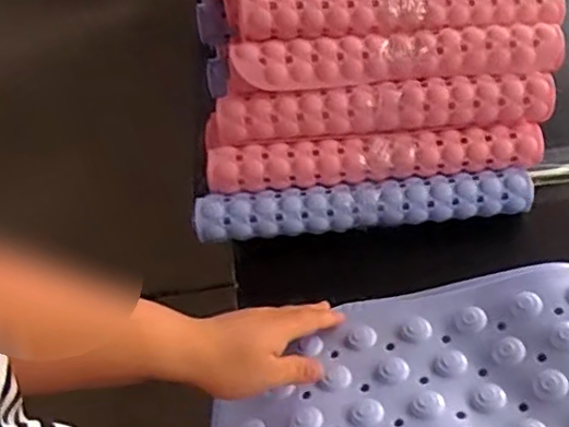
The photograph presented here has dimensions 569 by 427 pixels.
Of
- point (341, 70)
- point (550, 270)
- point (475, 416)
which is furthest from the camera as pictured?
point (341, 70)

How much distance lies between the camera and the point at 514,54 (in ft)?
2.300

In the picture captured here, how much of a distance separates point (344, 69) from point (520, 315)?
1.052 feet

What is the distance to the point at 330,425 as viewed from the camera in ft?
1.739

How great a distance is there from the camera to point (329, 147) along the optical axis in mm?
725

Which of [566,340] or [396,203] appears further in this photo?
[396,203]

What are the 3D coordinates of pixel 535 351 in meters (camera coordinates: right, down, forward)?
(0.210, 0.115, 0.527)

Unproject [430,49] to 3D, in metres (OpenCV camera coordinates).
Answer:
(0.161, -0.179, 0.700)

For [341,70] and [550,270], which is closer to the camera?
[550,270]

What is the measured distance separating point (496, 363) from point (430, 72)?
32.8 cm

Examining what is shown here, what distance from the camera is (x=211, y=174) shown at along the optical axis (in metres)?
0.735

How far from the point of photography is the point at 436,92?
2.305 feet

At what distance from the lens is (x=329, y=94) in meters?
0.712

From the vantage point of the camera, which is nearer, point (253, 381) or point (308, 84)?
point (253, 381)

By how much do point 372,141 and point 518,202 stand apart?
0.579 feet

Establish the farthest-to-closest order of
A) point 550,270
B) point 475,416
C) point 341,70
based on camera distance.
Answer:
point 341,70, point 550,270, point 475,416

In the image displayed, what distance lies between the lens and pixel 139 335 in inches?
20.61

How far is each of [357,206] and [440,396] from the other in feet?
0.835

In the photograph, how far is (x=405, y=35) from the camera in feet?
2.340

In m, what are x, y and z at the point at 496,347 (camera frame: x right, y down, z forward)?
(0.181, 0.114, 0.542)

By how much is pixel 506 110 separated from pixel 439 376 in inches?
12.56

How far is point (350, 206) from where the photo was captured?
0.718 m

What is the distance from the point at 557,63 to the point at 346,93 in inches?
9.59
